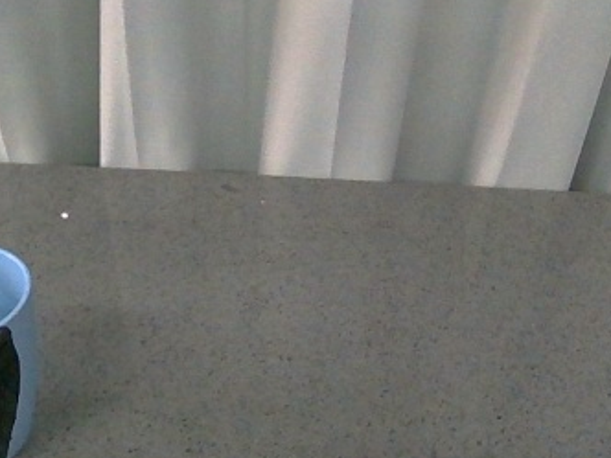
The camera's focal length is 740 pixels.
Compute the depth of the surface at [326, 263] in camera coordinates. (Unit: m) 0.568 meters.
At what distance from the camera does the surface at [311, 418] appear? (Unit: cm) 44.1 centimeters.
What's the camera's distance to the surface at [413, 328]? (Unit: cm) 51.5 centimeters.
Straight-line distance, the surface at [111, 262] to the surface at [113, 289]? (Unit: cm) 3.4 centimeters.
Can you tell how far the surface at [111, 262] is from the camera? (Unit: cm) 54.9 centimeters.
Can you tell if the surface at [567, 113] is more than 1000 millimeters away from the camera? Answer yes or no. No.
